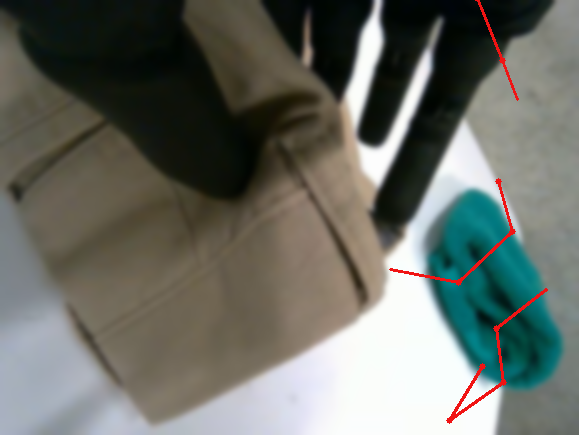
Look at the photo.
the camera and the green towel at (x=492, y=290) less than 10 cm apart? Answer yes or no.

No

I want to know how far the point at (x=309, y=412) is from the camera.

Approx. 21.5 cm

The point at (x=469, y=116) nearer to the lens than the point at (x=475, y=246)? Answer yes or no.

No

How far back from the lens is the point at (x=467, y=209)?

Approx. 39.1 cm

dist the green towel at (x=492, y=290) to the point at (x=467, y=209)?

Approx. 9.3 cm

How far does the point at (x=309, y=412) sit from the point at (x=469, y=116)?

Approx. 63.0 cm

